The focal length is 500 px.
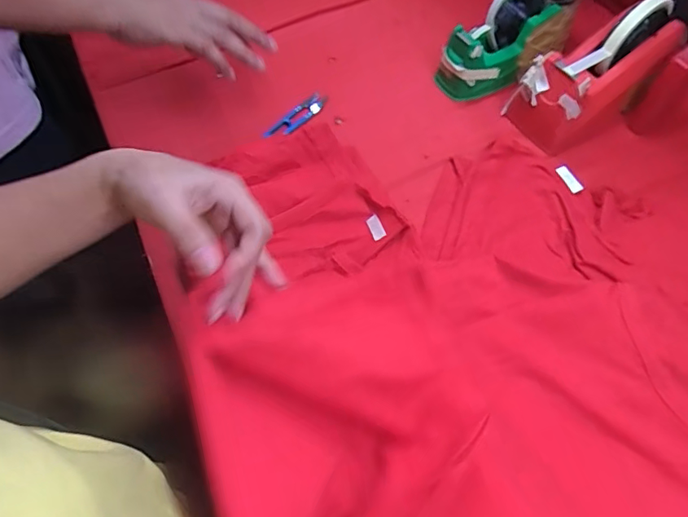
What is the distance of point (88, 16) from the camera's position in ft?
1.531

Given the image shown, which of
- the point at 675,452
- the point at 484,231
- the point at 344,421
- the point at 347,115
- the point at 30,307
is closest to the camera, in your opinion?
the point at 344,421

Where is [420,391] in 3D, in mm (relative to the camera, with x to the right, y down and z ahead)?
(55, 96, 358)

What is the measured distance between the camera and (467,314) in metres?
0.444

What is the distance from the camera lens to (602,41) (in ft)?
1.753

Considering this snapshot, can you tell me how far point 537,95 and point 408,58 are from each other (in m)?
0.178

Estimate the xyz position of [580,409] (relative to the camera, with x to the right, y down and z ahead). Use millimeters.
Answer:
(199, 127, 418)

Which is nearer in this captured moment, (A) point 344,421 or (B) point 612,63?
(A) point 344,421

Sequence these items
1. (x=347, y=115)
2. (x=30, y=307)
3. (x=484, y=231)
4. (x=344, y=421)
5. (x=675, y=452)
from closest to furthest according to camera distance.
(x=344, y=421)
(x=675, y=452)
(x=484, y=231)
(x=347, y=115)
(x=30, y=307)

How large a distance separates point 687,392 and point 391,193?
1.057 feet

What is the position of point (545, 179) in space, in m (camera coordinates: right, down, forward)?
(0.217, -0.085, 0.535)

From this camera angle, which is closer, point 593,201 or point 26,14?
point 26,14

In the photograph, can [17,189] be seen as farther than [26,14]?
No

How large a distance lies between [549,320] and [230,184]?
0.980 ft

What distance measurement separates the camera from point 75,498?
22.7 centimetres

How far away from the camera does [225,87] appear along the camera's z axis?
25.11 inches

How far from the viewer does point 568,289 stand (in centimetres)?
44.5

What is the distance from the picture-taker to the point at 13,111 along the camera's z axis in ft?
1.955

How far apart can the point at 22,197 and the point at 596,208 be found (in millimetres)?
519

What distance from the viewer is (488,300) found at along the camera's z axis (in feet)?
1.482

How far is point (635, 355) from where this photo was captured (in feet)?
1.391

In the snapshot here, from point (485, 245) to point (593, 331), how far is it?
129mm

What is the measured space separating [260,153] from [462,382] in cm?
30.0
